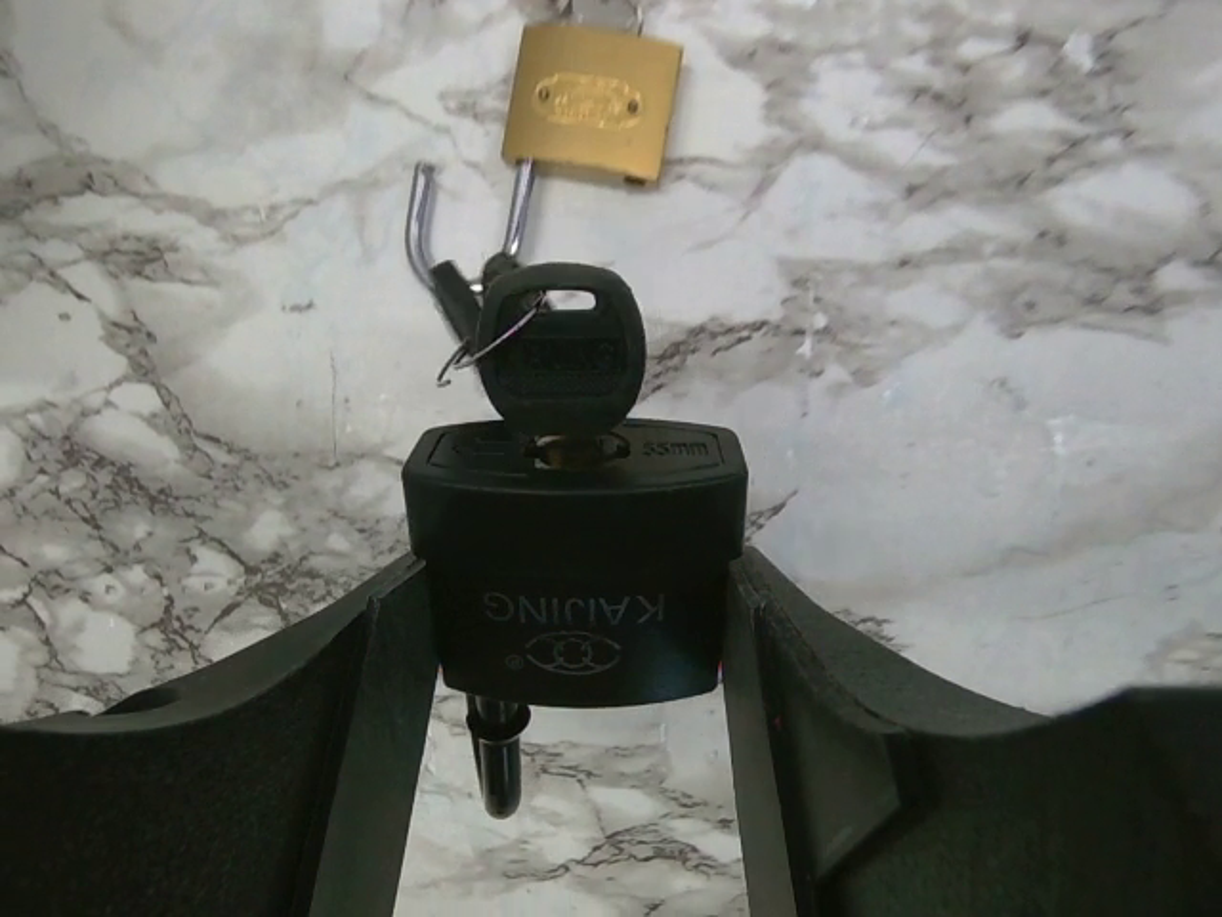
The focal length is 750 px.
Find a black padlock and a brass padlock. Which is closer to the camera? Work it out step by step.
Black padlock: at (575, 581), depth ≈ 12.2 cm
Brass padlock: at (592, 104), depth ≈ 21.3 cm
Compare the depths: 12.2 < 21.3
Answer: black padlock
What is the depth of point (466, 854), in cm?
23.9
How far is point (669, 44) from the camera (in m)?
0.212
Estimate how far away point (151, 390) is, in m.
0.240
